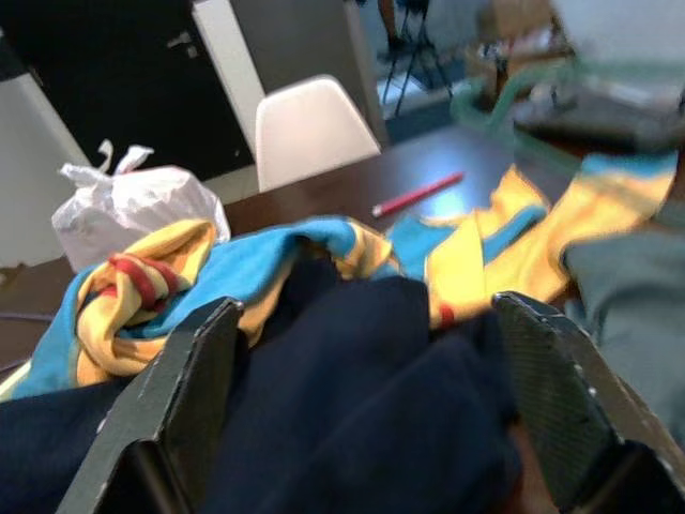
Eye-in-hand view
Input: Depth estimate for the point at column 346, row 371, please.
Output: 19.2 centimeters
Input: How long would a straight line from the point at column 269, row 324 to the point at column 61, row 362 be?
Output: 11.4 centimeters
Input: Camera distance of the point at column 61, row 362?
Output: 24.1 centimeters
Input: Which is more close to camera, the point at column 92, row 462 or the point at column 269, row 324?
Output: the point at column 92, row 462
